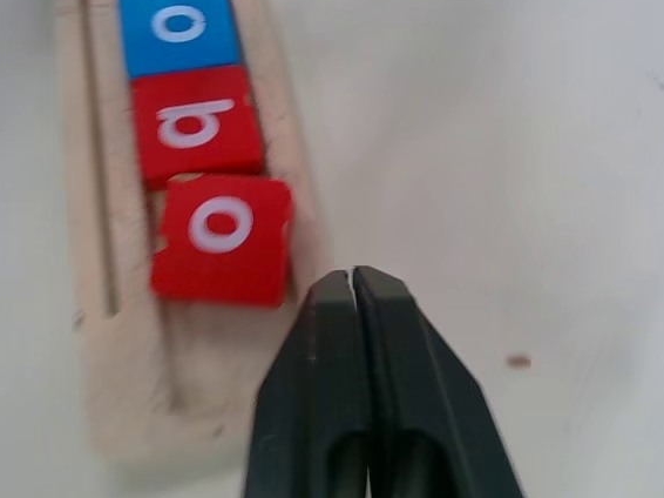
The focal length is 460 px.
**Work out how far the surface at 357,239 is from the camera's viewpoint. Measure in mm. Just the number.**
127

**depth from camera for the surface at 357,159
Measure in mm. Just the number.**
136

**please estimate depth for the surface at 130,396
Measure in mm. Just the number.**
104

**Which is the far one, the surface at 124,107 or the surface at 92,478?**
surface at 124,107

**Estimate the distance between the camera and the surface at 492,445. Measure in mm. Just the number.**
59

